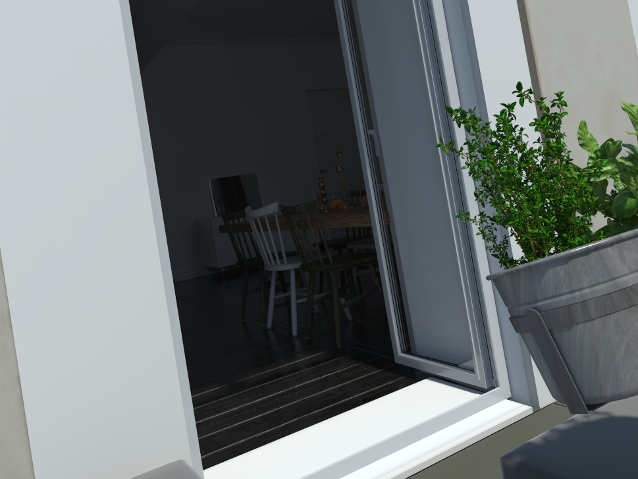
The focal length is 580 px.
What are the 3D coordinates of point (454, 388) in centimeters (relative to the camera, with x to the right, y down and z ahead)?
(53, 58, 237)

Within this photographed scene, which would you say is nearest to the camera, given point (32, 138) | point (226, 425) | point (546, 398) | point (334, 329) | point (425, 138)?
point (32, 138)

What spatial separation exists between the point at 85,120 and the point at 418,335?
555 inches

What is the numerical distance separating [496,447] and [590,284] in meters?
1.44

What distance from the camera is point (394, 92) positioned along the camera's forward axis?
1580cm

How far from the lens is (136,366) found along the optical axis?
1.42 meters

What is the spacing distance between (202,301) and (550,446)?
4.81 m

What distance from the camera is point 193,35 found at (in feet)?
23.8

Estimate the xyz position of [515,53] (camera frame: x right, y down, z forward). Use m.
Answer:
(0.73, -0.69, 2.09)

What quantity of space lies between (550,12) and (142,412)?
1.88m

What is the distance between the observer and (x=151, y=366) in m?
1.43

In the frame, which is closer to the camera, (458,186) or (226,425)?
(458,186)

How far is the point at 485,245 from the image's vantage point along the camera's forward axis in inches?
84.7

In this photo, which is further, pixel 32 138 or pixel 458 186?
pixel 458 186

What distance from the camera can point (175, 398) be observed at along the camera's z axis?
4.80 feet

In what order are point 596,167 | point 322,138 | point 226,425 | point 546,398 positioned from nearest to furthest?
point 596,167
point 546,398
point 226,425
point 322,138

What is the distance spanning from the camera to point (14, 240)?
50.5 inches

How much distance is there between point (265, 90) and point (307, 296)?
4.95 meters

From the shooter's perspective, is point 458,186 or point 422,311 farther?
point 422,311

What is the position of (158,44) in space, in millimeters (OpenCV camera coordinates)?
(-1714, -2069, 5987)

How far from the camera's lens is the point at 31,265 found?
130 cm

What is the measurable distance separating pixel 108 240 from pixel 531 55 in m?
1.55

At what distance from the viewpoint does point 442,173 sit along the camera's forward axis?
7.14ft
